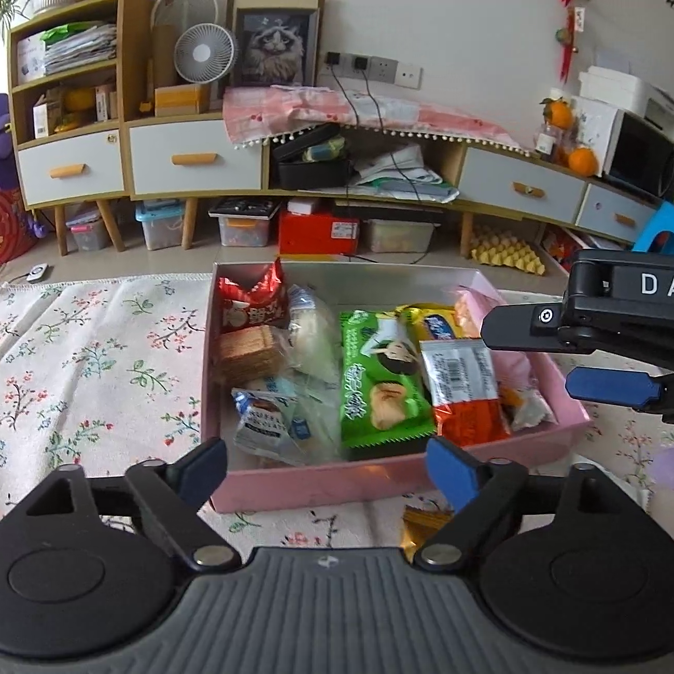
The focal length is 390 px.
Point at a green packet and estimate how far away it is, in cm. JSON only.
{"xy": [385, 406], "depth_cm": 22.5}
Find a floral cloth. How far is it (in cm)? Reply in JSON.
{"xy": [256, 113], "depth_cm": 82.7}
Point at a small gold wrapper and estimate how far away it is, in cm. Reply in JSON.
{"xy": [420, 525], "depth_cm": 19.8}
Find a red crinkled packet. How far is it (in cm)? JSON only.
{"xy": [265, 305], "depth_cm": 28.8}
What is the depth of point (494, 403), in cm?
22.2
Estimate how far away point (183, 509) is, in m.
0.074
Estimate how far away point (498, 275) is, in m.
1.148
